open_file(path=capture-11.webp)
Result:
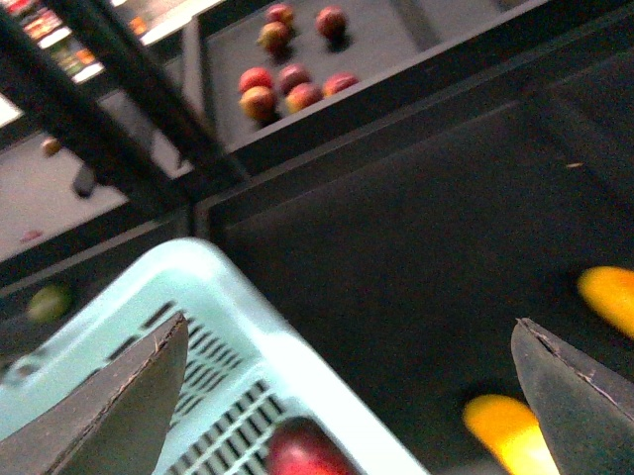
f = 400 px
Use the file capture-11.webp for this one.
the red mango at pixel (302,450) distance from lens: 35.1 cm
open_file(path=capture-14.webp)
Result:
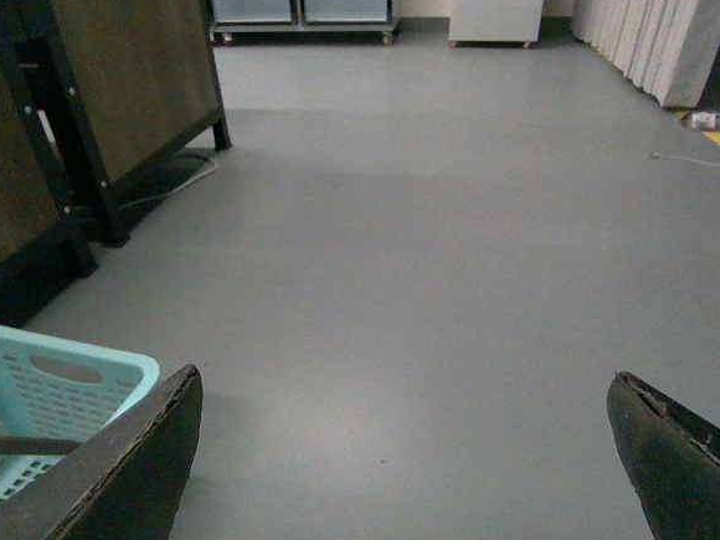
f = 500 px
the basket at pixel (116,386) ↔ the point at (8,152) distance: 55.7 cm
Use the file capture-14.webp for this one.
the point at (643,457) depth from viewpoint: 8.7 cm
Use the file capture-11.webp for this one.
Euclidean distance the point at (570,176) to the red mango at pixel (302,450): 53.7 cm
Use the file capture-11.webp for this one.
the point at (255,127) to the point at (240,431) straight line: 70.5 cm
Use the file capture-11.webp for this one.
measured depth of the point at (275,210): 76.1 cm
